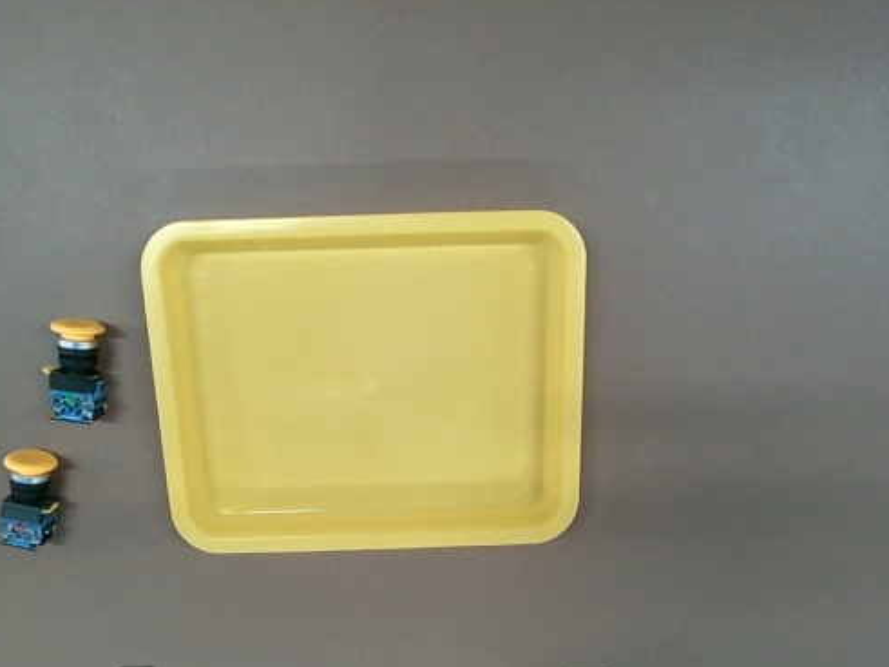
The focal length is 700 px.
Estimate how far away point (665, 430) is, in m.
0.580
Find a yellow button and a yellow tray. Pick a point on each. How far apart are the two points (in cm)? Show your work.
Yellow button: pixel (33, 464), depth ≈ 56.4 cm
Yellow tray: pixel (370, 374), depth ≈ 56.8 cm
Offset in the image plane ≈ 28.2 cm
Depth offset = 56.8 − 56.4 = 0.4 cm
Total distance = √(offset in the image plane² + depth offset²) = √(28.2² + 0.4²) = 28.2 cm
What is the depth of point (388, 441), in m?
0.583
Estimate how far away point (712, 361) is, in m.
0.566
